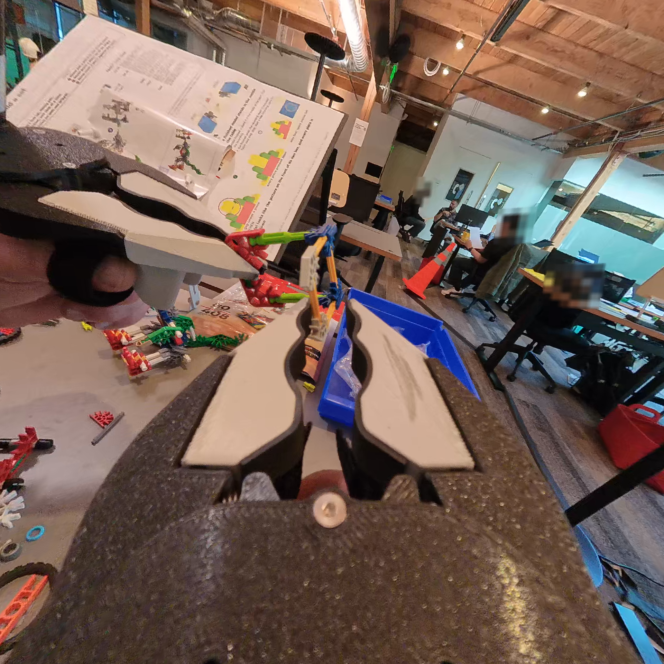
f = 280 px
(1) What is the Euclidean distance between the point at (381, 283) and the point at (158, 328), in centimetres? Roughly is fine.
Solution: approx. 322 cm
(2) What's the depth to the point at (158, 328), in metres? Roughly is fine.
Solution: approx. 0.39 m
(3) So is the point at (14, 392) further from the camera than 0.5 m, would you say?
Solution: no
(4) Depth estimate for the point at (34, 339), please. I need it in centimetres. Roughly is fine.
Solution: approx. 35 cm
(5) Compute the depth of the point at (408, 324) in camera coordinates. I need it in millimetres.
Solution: approx. 605 mm
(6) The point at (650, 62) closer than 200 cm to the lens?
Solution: no
